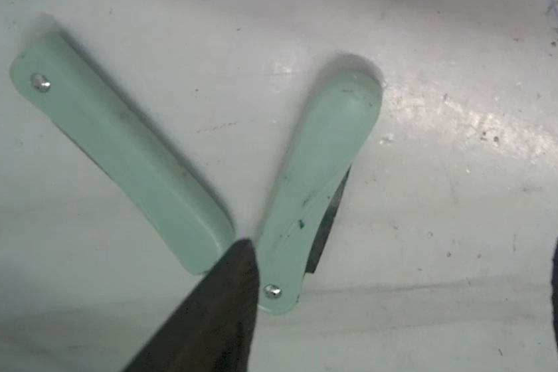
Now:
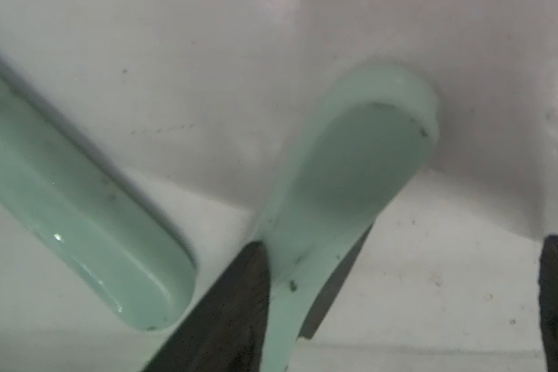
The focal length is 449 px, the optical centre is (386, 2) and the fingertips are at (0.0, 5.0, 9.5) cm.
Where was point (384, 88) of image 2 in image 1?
[347, 80]
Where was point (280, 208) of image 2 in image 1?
[291, 168]
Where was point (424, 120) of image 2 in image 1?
[371, 98]
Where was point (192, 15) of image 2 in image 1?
[237, 52]
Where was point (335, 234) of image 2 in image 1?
[326, 180]
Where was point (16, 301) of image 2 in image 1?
[106, 275]
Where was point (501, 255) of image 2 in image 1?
[433, 200]
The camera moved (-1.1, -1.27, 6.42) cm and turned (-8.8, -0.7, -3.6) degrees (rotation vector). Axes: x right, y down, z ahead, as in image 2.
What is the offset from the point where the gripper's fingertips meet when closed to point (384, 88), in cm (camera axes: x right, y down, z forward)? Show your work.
Match in image 1: (347, 80)
Lens distortion: small
Without the rotation = (347, 80) rotated by (8.8, 0.7, 3.6) degrees = (350, 8)
Shift in y = 8 − 88 = -80 px
Pixels from centre = 8 − 2 = 6 px
Depth = (focal length × move down − pixels from centre × move ahead) / shift = (449 × (-1.27) − 6 × 6.42) / (-80) = (-570.23 − 38.52) / (-80) = -608.75 / (-80) = 7.6 cm
Right of the camera = (x − centre x) × depth / focal length = (384 − 386) × 7.6 / 449 = 0.0 cm
Down from the camera = (y − centre y) × depth / focal length = (88 − 2) × 7.6 / 449 = 1.5 cm
From the fingertips = (right, down, depth) − fingertips = (0.0, 1.5, 7.6) − (0.0, 5.0, 9.5) = (0.0, -3.5, -1.9) cm
If I closed now, would that point be between the fingertips? no
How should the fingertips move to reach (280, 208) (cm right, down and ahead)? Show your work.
Match in image 1: (291, 168)
Lens distortion: small
Without the rotation = (291, 168) rotated by (8.8, 0.7, 3.6) degrees = (293, 87)
Shift in y = 87 − 208 = -121 px
Pixels from centre = 87 − 2 = 85 px
Depth = (focal length × move down − pixels from centre × move ahead) / shift = (449 × (-1.27) − 85 × 6.42) / (-121) = (-570.23 − 545.7) / (-121) = -1115.93 / (-121) = 9.2 cm
Right of the camera ≈ -2.2 cm
Down from the camera ≈ 4.0 cm
From the fingertips = (right, down, depth) − fingertips = (-2.2, 4.0, 9.2) − (0.0, 5.0, 9.5) = (-2.2, -1.0, -0.3) cm
If I closed now, would that point be between the fingertips? maybe
